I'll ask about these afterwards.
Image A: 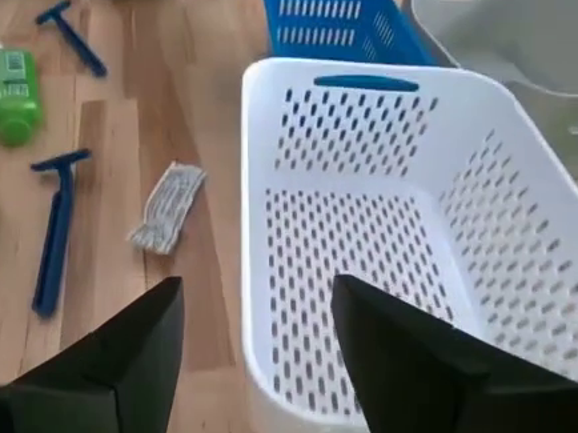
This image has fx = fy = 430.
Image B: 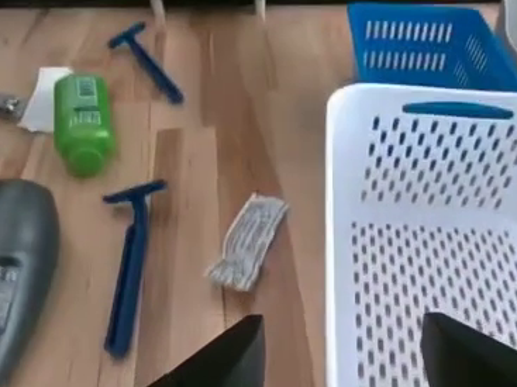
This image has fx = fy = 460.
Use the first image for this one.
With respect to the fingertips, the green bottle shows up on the left side of the frame.
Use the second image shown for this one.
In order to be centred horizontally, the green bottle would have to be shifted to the right.
